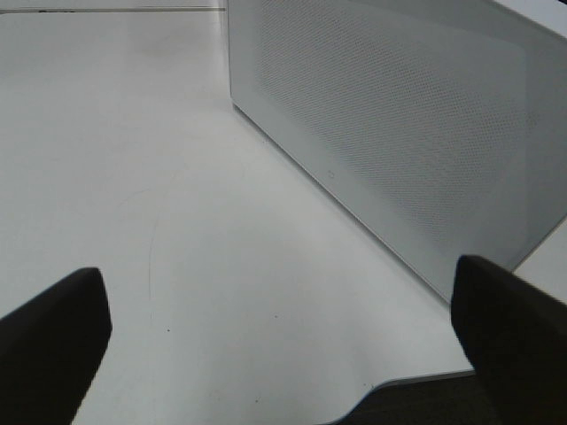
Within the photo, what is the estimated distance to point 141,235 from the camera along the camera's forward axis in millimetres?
429

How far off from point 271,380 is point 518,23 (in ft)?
0.973

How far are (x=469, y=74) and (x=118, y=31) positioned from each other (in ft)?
1.815

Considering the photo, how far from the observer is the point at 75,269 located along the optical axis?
1.319 ft

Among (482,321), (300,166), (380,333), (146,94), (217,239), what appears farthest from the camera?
(146,94)

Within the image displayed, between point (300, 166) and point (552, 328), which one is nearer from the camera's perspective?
point (552, 328)

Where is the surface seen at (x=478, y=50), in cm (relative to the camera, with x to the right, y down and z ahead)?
(11.4, -8.3, 25.4)

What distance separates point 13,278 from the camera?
394mm

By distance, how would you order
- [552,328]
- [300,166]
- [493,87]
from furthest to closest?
[300,166] > [493,87] > [552,328]

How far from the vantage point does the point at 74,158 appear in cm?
48.9

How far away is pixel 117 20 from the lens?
0.672 m

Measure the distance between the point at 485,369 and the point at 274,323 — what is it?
0.286 m

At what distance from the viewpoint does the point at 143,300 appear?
1.266 ft

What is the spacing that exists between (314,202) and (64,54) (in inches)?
16.41

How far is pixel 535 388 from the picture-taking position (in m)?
0.088

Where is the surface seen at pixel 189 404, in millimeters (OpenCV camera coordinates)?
(-71, 161, 335)

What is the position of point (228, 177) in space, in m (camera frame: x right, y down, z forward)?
(-0.060, -0.017, 0.483)

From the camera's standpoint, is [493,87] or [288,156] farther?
[288,156]

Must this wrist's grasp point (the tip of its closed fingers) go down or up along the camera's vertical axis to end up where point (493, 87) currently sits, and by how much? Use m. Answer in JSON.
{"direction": "up", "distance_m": 0.094}

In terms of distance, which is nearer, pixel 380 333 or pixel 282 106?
pixel 380 333

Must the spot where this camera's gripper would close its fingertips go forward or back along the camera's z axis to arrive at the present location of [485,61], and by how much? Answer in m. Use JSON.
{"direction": "forward", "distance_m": 0.134}

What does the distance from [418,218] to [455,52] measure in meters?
0.144

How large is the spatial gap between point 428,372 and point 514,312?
301 millimetres

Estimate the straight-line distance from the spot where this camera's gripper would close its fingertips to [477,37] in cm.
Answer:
21.0

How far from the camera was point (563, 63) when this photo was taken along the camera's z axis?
0.723 feet

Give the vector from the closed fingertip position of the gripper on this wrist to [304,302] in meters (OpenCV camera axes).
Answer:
(0.020, 0.066, 0.272)

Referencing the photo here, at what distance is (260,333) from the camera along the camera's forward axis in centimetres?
37.3
